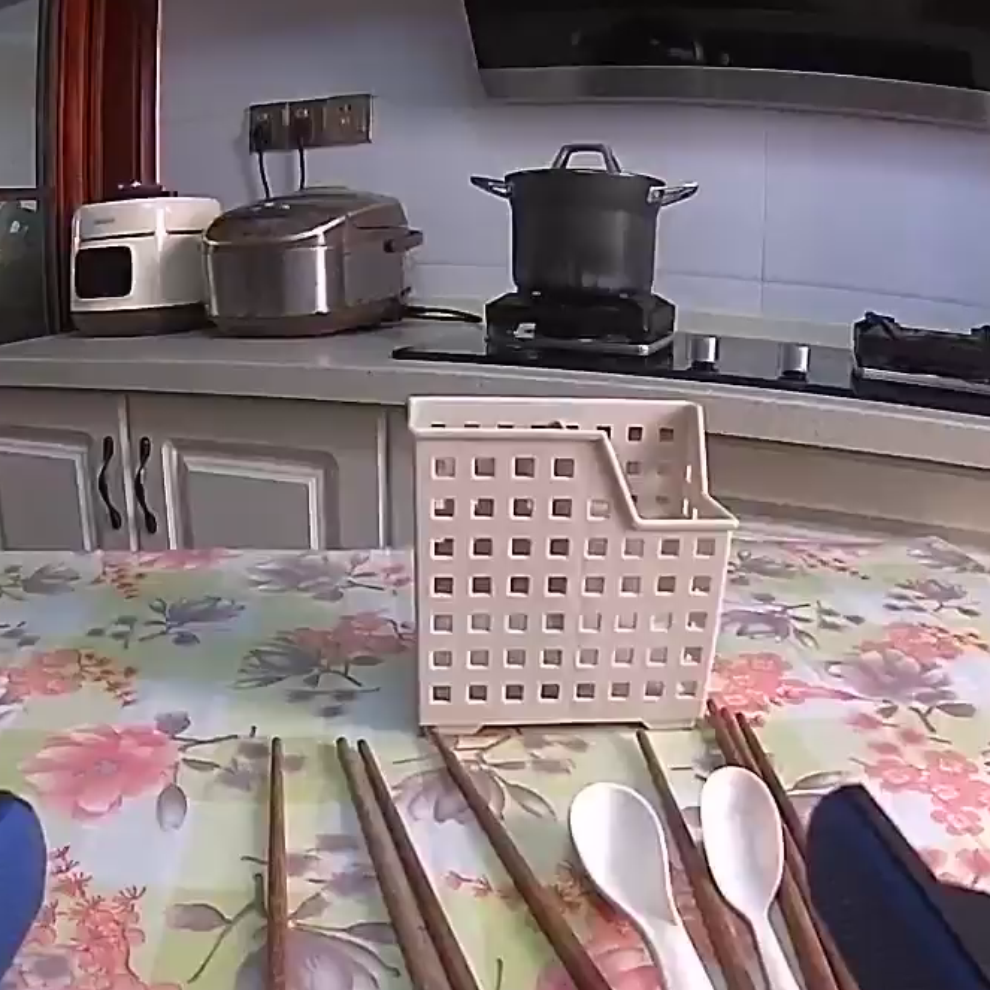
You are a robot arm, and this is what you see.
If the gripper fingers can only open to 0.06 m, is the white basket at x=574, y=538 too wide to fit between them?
yes
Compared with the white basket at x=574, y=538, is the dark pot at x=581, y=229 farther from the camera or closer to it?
farther
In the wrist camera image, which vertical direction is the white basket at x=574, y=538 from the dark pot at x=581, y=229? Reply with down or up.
down
